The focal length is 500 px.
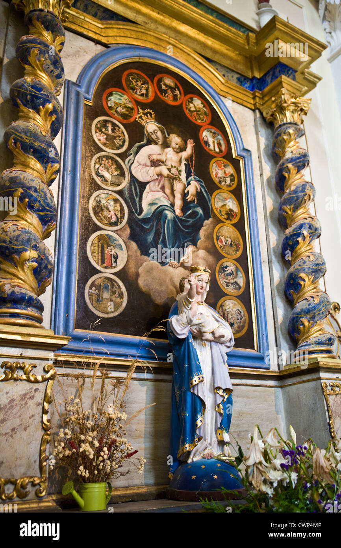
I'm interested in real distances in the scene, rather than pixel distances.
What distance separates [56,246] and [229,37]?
3.93 meters

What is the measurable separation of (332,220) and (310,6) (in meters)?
4.15

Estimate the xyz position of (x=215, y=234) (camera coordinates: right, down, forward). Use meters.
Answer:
(0.50, -0.44, 5.48)

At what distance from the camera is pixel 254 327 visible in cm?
536

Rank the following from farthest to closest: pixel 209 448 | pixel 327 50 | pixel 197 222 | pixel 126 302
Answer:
pixel 327 50
pixel 197 222
pixel 126 302
pixel 209 448

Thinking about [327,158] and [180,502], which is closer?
[180,502]

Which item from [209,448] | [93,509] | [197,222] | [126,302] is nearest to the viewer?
[93,509]

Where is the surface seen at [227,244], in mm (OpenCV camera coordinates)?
(636, -328, 5539)

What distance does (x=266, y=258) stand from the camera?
587 cm

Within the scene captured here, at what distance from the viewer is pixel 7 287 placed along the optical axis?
3.45m

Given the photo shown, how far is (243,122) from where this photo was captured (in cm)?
647

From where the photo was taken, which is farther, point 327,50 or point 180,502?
point 327,50

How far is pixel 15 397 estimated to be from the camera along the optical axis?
3.11 m

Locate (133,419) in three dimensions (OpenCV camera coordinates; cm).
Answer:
(-31, 122, 415)

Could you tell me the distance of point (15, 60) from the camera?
467 cm

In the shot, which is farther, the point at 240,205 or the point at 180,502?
the point at 240,205

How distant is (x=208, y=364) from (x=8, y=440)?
1662mm

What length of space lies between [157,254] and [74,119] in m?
1.55

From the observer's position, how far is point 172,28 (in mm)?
6090

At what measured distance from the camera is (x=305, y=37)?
21.4 feet

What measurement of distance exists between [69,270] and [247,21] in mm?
4982

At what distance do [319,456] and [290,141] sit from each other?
5.07 meters

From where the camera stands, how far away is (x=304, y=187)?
586cm
